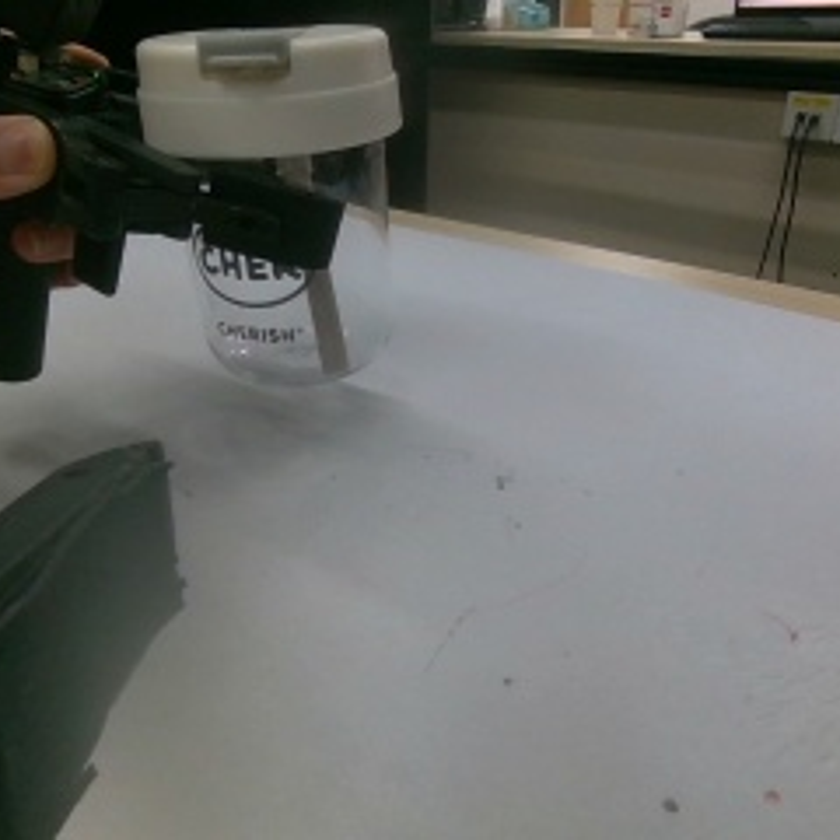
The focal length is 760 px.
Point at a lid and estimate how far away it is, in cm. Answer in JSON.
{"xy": [246, 92], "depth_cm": 21.8}
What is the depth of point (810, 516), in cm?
24.3
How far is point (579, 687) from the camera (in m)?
0.184
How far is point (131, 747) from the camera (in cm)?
17.1
